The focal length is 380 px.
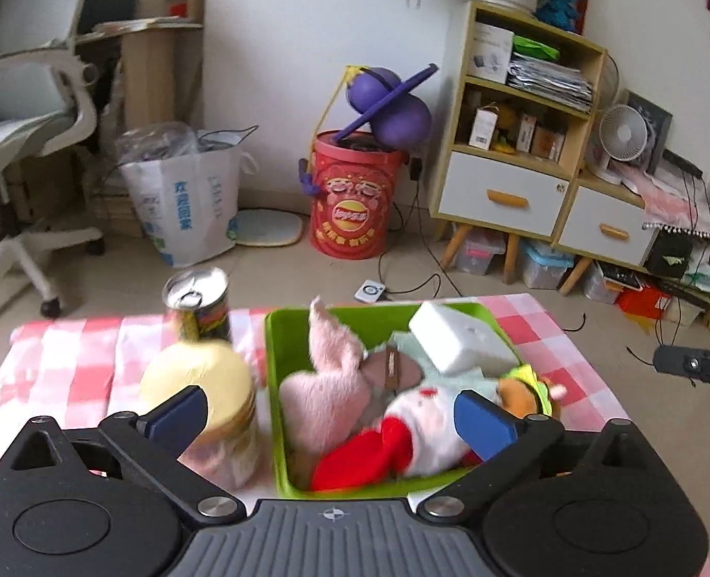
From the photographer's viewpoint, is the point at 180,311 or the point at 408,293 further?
the point at 408,293

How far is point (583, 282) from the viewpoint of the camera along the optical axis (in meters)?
1.227

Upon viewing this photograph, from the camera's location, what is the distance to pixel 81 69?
68.7 centimetres

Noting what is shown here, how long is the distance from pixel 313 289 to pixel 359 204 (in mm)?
276

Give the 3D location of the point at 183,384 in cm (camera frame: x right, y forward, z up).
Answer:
(-11.8, 24.1, -6.5)

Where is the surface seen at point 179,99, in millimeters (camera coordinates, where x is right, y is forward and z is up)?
(-638, 1191, 710)

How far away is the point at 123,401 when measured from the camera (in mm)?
331

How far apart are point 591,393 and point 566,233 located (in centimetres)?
76.0

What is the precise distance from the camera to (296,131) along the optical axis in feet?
3.955

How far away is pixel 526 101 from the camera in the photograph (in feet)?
3.277

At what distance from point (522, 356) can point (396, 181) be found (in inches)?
30.74

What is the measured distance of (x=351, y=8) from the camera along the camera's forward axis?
0.940 meters

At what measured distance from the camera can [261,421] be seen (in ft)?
1.113

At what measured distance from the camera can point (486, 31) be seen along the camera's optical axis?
2.506 feet

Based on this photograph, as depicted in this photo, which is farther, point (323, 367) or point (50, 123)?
point (50, 123)

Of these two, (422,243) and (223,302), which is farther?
(422,243)

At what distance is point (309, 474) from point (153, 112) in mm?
1245
